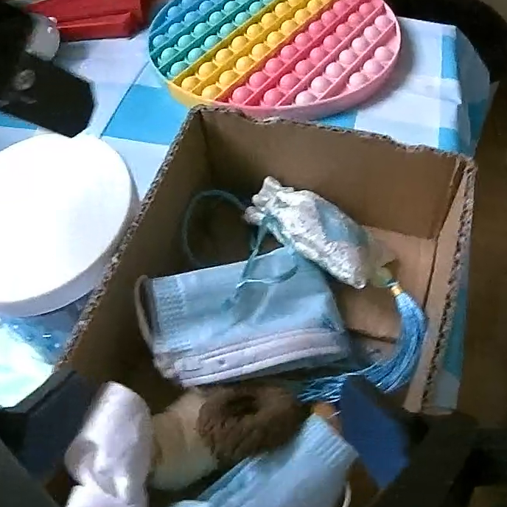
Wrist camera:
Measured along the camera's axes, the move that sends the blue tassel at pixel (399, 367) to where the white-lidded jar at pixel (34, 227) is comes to 155 mm to the left, 59 mm up and 16 mm forward.
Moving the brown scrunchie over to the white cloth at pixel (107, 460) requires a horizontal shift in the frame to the left.
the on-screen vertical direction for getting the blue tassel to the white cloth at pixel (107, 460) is down
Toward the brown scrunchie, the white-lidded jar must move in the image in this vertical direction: down.
